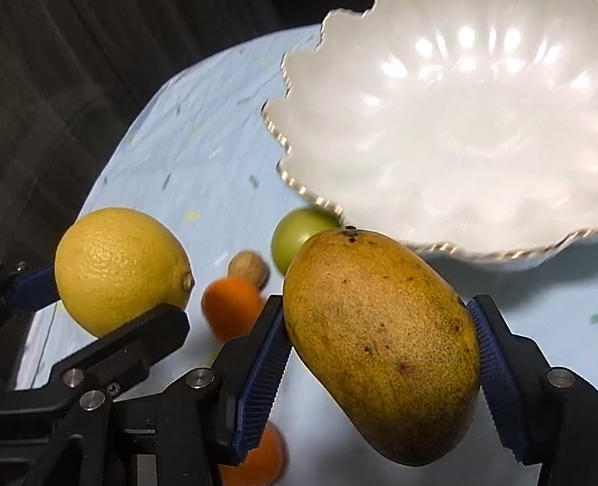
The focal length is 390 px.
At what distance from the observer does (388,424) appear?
9.4 cm

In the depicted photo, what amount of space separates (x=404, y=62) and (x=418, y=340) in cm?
28.2

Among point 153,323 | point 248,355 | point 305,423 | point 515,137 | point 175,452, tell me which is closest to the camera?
point 175,452

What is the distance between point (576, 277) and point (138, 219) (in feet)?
0.71

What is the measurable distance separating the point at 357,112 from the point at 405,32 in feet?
0.30

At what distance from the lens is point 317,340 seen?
0.345 feet

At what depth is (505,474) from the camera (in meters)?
0.14

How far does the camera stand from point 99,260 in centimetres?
12.4

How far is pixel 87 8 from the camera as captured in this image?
42.2 cm

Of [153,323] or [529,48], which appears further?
[529,48]

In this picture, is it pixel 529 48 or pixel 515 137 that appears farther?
pixel 529 48

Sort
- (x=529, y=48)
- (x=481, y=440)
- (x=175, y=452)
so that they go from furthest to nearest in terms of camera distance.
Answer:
(x=529, y=48), (x=481, y=440), (x=175, y=452)

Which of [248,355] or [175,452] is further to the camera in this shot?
[248,355]

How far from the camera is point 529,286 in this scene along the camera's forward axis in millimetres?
186

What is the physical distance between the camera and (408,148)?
0.859 ft

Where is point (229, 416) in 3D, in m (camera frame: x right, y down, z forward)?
(-0.016, 0.037, 0.077)

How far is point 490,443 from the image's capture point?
156mm

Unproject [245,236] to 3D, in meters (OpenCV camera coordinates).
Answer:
(-0.040, -0.004, 0.287)

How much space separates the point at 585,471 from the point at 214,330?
201mm

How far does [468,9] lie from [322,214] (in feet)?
0.78

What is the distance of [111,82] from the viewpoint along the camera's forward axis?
50.0 cm

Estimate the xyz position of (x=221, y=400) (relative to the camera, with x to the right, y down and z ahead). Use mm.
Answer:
(-18, 35, 81)

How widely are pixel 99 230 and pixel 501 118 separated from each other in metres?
0.26
